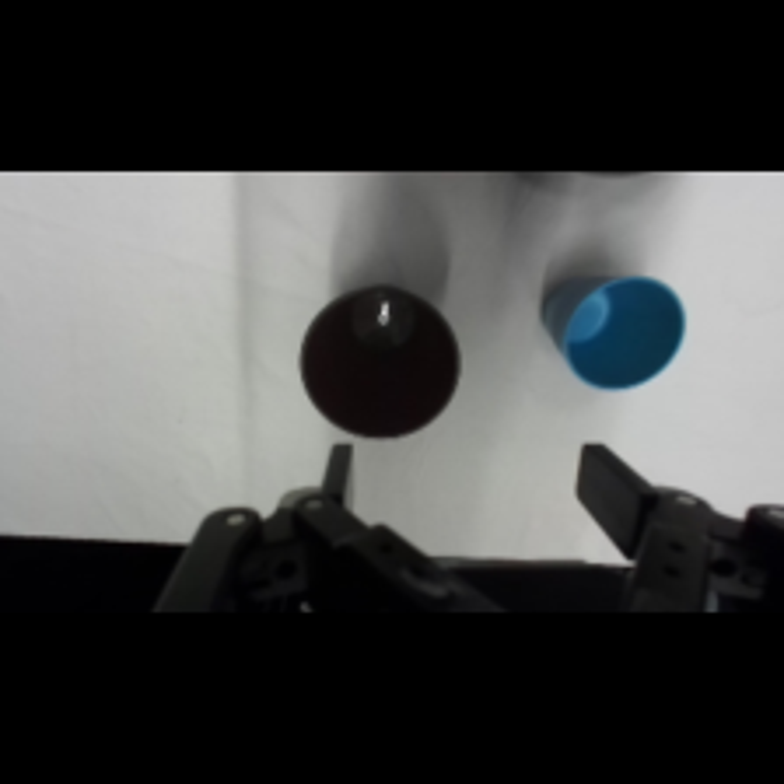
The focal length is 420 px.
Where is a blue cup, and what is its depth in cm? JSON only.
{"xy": [614, 334], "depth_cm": 34.8}
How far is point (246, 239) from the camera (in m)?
0.34
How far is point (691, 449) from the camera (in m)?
0.41
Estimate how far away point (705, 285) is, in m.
0.35
